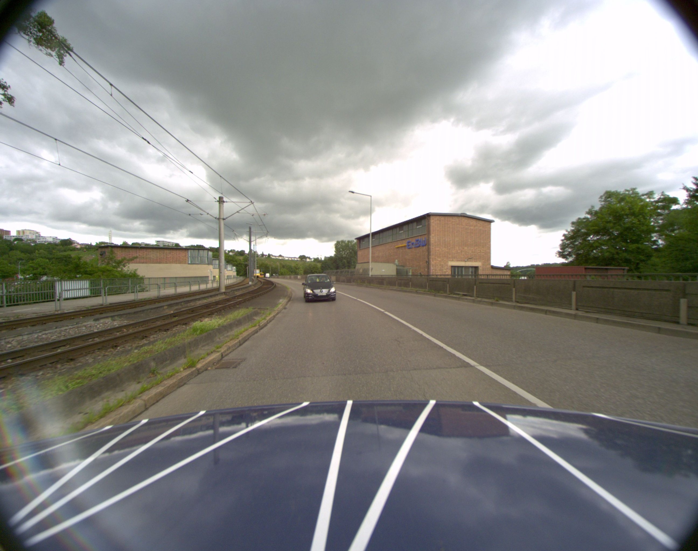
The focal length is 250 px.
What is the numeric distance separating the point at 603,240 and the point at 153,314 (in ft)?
159

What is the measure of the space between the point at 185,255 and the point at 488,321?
4192cm

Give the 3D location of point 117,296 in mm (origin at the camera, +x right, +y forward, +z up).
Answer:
(-16818, 17689, -1284)

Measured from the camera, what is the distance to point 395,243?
38.0m

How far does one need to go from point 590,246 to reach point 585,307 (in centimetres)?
3888

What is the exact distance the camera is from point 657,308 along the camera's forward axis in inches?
213

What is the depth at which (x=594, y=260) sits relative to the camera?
1347 inches

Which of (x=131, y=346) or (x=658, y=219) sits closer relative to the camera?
(x=131, y=346)

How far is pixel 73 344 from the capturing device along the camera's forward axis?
5766 mm

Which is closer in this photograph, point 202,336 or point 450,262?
point 202,336

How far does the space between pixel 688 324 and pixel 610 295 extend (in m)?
1.42

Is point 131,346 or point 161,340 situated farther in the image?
point 161,340

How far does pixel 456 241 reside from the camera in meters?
32.1

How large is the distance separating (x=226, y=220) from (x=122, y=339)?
42.0ft

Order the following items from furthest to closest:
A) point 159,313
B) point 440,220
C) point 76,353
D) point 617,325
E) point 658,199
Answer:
point 658,199 → point 440,220 → point 159,313 → point 617,325 → point 76,353

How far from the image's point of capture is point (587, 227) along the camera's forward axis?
121 feet

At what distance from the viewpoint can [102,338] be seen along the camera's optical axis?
6.46 metres

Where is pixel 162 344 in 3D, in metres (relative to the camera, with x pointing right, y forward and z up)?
(-3.97, 5.19, -1.40)

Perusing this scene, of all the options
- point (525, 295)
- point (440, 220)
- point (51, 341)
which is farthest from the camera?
point (440, 220)

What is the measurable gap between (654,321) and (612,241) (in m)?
40.1

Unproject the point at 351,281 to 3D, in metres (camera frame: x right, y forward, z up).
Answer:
(0.08, 30.16, -0.35)

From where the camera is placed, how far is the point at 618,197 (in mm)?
35644

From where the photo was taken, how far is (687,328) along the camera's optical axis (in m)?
4.99
